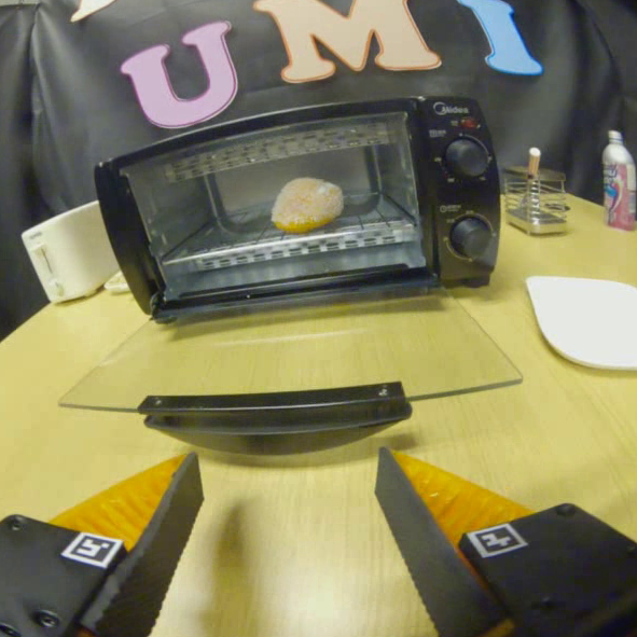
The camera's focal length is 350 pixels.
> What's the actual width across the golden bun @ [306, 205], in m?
0.068 m or so.
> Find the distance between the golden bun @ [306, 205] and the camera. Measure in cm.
Roughly 32.3 cm from the viewpoint.
